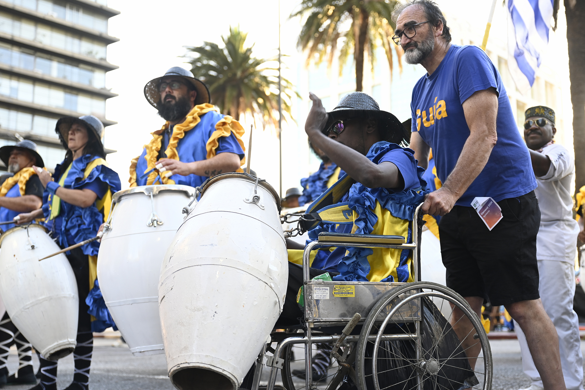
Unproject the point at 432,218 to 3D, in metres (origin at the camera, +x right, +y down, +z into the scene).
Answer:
(1.08, 0.18, 4.79)

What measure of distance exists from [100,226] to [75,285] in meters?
0.70

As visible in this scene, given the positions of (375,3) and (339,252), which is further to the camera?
(375,3)

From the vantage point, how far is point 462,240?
3.32 metres

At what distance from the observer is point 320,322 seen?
8.64 feet

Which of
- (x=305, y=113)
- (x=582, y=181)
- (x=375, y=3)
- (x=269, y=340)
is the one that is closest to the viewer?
(x=269, y=340)

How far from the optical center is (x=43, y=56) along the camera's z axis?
6273cm

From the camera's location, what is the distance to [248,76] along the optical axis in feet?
82.4

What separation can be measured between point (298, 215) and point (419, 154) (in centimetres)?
119

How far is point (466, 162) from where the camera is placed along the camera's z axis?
10.1ft

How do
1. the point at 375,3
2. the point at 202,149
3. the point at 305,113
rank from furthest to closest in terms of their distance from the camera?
1. the point at 305,113
2. the point at 375,3
3. the point at 202,149

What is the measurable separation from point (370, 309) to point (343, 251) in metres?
0.48

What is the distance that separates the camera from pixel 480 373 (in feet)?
10.3

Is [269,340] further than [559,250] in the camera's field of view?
No

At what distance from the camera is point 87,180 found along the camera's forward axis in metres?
4.93

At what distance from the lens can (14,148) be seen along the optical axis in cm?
653

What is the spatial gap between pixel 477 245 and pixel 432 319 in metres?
0.53

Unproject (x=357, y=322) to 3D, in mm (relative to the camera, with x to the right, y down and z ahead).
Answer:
(276, 540, 2639)

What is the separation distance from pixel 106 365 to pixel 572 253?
6.06m

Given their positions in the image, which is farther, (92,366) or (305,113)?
(305,113)

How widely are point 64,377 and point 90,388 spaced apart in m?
1.32

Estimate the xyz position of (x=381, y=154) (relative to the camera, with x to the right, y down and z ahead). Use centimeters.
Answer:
(45, -20, 314)

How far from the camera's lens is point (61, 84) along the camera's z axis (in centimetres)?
6368
